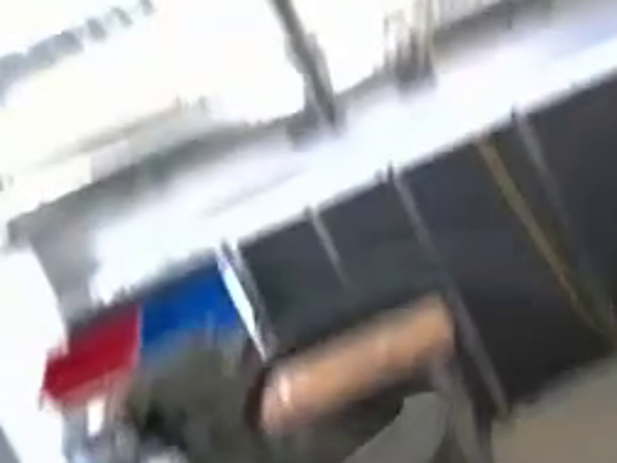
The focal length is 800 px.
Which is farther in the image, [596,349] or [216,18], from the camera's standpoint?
[596,349]

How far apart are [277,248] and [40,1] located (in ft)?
5.949

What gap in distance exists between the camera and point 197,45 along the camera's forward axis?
430.7 cm

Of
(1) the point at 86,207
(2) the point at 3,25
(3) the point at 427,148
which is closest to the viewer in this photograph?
(2) the point at 3,25

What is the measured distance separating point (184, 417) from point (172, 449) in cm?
1.7

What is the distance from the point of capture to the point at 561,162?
15.203 feet

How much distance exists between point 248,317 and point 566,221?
1.979 metres

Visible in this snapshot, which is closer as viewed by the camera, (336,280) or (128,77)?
(128,77)

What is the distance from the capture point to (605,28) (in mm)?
4629

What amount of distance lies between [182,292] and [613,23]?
9.837 ft

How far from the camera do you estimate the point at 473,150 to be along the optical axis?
4.743 metres

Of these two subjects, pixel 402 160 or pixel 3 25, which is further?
pixel 402 160

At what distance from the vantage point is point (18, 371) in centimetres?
506.4

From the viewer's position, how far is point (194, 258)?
5063 mm

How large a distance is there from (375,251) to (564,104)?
145.2 centimetres

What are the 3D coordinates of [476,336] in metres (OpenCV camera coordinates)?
(1.014, 0.635, 4.684)

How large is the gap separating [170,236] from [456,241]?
1.733 metres

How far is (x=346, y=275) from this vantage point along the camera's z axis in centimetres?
485.2

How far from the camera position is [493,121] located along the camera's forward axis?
186.44 inches

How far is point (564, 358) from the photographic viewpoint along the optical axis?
15.026ft

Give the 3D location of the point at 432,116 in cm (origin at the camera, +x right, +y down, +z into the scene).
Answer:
(76.0, -69.8, 481.5)

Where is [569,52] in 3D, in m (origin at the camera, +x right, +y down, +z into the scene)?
(1.579, -1.097, 4.666)

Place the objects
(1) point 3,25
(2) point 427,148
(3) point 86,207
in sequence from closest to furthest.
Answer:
(1) point 3,25, (2) point 427,148, (3) point 86,207
